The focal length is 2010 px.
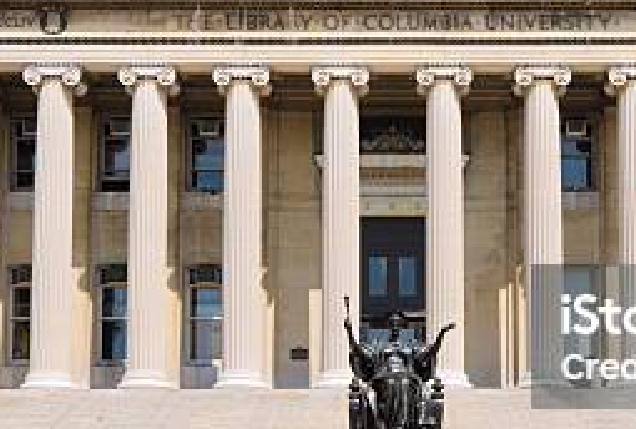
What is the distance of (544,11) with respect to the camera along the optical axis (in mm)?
51826

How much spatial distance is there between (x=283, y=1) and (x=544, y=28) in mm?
6818

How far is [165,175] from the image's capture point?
5202cm

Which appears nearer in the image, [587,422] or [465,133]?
[587,422]

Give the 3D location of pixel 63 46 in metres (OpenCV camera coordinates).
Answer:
(-6.57, -4.35, 52.04)

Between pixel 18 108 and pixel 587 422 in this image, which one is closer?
pixel 587 422

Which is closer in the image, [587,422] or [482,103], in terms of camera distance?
[587,422]

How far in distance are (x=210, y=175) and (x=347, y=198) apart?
5.55 m

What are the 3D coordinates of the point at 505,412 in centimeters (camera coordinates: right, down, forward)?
(424, 449, 4546)

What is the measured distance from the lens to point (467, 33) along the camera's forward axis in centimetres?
5176

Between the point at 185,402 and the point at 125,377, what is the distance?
4033 millimetres

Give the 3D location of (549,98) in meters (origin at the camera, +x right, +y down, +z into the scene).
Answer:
(5.98, -2.99, 51.53)

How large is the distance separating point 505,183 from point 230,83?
844 cm

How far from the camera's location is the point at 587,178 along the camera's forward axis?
55436mm

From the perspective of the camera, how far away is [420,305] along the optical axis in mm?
54854

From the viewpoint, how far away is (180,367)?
54609 mm

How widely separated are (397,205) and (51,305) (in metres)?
10.00

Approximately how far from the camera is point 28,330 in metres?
55.1

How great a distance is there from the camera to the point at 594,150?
5541 centimetres

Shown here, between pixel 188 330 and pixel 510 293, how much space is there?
28.8 feet

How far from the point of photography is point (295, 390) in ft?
165
